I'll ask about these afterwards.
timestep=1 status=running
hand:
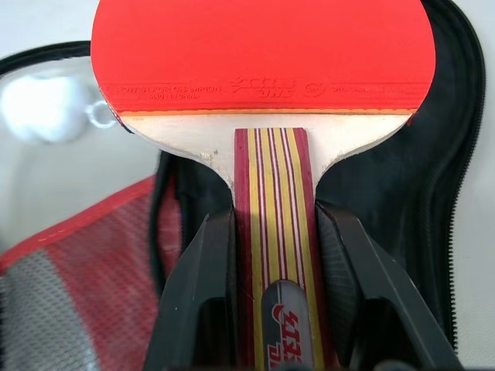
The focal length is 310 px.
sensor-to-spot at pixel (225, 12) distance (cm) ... 12.0
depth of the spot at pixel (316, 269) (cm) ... 7.7
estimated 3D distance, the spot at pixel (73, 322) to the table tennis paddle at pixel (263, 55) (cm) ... 17.5
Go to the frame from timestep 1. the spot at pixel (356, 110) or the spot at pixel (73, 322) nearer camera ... spot at pixel (356, 110)
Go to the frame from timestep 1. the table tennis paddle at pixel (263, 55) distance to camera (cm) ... 11.7
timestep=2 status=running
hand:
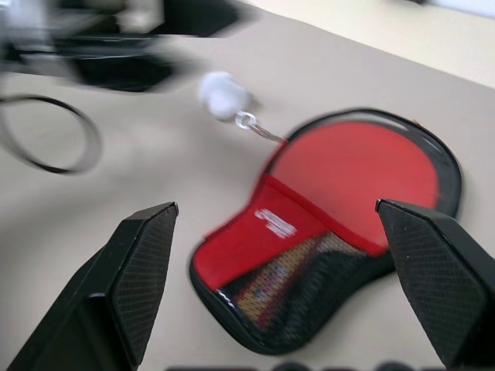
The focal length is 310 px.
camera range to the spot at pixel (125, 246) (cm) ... 7.0
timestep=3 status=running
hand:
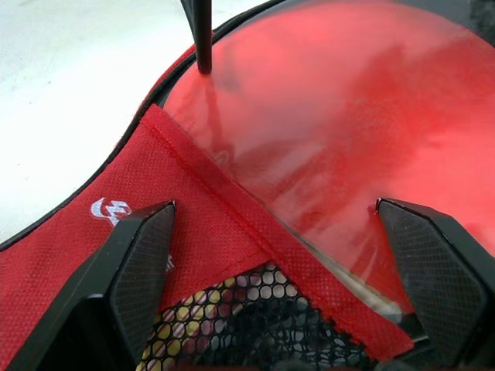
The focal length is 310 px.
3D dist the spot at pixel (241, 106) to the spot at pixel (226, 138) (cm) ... 1.6
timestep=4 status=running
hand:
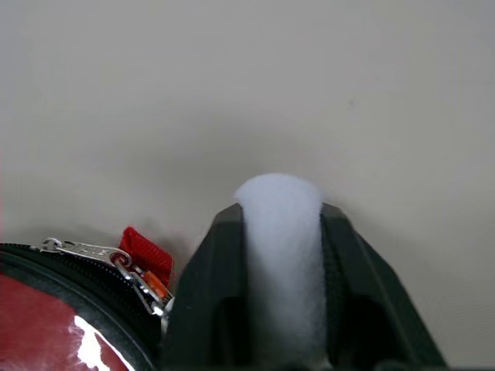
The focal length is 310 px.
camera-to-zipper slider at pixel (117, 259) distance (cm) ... 10.6
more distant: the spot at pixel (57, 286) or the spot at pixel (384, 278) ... spot at pixel (57, 286)
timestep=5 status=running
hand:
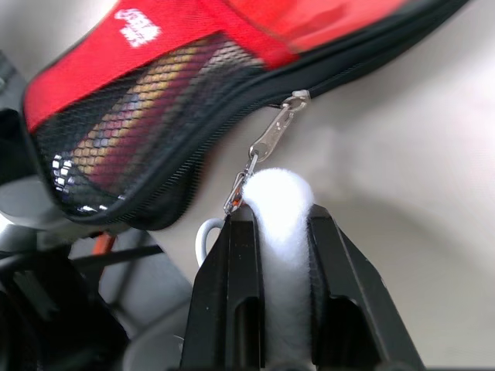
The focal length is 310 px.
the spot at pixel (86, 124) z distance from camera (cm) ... 15.8
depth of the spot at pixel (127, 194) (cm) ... 14.5
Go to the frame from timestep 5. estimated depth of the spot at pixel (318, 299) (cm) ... 6.3
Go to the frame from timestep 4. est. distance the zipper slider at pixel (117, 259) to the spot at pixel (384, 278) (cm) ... 8.5
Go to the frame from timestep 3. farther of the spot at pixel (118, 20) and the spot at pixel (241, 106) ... spot at pixel (118, 20)
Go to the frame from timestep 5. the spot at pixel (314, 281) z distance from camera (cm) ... 6.7
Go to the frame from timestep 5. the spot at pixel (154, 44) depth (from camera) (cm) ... 14.8
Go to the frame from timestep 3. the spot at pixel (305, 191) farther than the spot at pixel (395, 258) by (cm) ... 2.0
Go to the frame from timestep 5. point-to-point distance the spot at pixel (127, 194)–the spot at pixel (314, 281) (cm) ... 10.6
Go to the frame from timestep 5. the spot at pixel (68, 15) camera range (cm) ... 22.4
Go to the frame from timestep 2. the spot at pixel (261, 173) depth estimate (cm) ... 30.1
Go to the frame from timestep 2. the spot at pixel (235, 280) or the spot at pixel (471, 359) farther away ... spot at pixel (235, 280)
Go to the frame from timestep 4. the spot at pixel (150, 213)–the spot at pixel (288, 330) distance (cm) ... 7.8
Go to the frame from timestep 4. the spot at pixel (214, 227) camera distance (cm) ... 7.5
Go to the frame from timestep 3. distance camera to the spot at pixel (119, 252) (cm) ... 6.8
